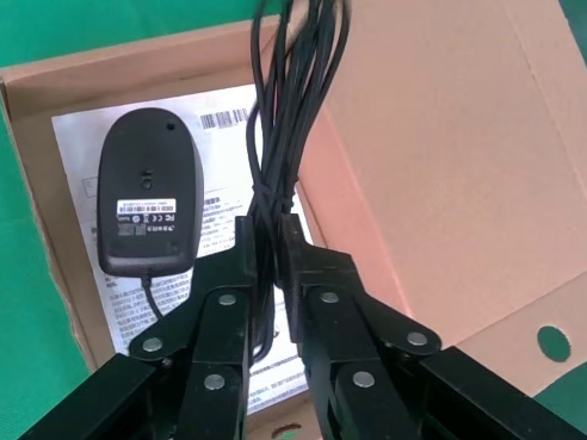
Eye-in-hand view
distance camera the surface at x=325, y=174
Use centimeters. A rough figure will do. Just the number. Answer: 34
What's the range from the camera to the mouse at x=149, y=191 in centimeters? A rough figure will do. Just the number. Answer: 28
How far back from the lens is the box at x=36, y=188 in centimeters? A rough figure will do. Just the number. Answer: 29
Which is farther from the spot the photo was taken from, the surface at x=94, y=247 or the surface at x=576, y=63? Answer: surface at x=576, y=63
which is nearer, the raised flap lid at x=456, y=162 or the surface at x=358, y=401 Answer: surface at x=358, y=401
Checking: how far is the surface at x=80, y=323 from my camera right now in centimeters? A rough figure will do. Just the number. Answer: 28
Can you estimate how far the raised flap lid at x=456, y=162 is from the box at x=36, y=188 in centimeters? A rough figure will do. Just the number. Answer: 26
